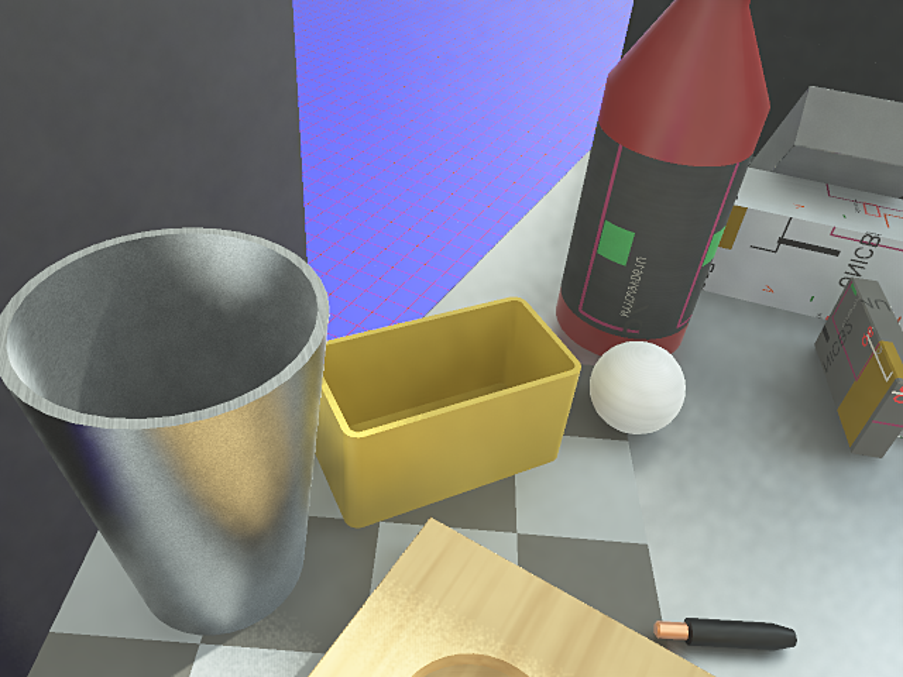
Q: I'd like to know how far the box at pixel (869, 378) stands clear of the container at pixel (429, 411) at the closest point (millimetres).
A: 132
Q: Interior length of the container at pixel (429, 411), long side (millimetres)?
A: 90
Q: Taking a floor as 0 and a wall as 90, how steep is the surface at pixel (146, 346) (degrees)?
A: 84
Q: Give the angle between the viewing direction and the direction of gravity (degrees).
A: 50
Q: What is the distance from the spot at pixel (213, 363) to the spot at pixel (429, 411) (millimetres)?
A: 106
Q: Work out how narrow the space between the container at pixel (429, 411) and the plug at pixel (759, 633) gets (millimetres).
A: 76
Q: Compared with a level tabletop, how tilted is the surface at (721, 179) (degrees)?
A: 90
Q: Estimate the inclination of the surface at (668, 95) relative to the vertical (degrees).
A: 30
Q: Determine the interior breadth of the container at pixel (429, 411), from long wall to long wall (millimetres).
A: 45
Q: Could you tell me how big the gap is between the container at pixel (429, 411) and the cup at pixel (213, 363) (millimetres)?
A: 11
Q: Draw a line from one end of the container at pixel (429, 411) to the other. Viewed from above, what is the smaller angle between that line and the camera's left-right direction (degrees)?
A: 26
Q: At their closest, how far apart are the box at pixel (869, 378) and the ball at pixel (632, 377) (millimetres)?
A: 79
